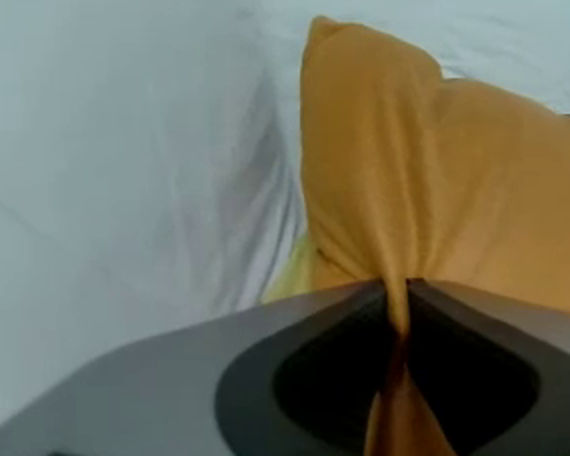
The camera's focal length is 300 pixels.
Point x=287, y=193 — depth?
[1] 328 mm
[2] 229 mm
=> [2] 229 mm
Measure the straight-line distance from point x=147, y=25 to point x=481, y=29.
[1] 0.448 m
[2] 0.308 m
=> [2] 0.308 m
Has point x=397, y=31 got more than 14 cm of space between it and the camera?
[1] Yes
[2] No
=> [1] Yes
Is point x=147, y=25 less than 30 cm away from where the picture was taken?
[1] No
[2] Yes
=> [2] Yes
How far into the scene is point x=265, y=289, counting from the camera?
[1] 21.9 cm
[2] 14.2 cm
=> [1] 21.9 cm
